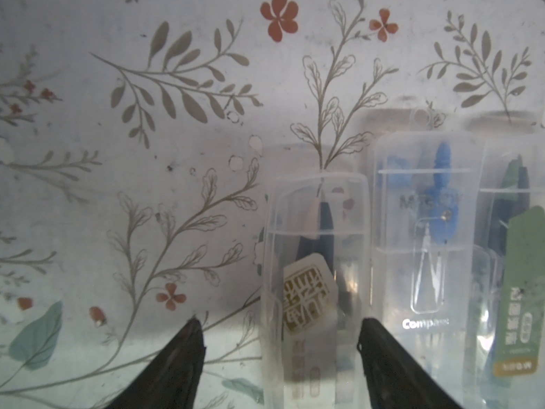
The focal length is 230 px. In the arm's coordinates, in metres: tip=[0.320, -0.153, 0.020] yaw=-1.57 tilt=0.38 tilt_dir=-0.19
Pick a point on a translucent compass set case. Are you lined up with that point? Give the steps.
Translucent compass set case: pixel (492, 197)
Where the gripper would land: (288, 330)
Offset right in the picture ≈ 0.092 m
Offset up in the picture ≈ 0.049 m
Picture right, in the arm's axes = (cos(yaw), sin(yaw)) = (cos(-1.57), sin(-1.57)) = (0.001, -1.000)
Picture up, in the arm's axes = (-sin(yaw), cos(yaw)) = (1.000, 0.001)
Move = offset right × picture right + offset up × picture up = 0.092 × (0.001, -1.000) + 0.049 × (1.000, 0.001) = (0.049, -0.092) m
New position = tip + move = (0.320, -0.153) + (0.049, -0.092) = (0.369, -0.245) m
Length of the move = √(0.049² + (-0.092)²) = 0.104 m
Lined up (within 0.02 m)? 0.104 ≥ 0.02, so no
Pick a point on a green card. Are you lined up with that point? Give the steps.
Green card: pixel (529, 232)
Where the gripper would land: (288, 330)
Offset right in the picture ≈ 0.103 m
Offset up in the picture ≈ 0.036 m
Picture right, in the arm's axes = (cos(yaw), sin(yaw)) = (cos(-1.57), sin(-1.57)) = (0.001, -1.000)
Picture up, in the arm's axes = (-sin(yaw), cos(yaw)) = (1.000, 0.001)
Move = offset right × picture right + offset up × picture up = 0.103 × (0.001, -1.000) + 0.036 × (1.000, 0.001) = (0.036, -0.103) m
New position = tip + move = (0.320, -0.153) + (0.036, -0.103) = (0.356, -0.256) m
Length of the move = √(0.036² + (-0.103)²) = 0.109 m
Lined up (within 0.02 m)? 0.109 ≥ 0.02, so no
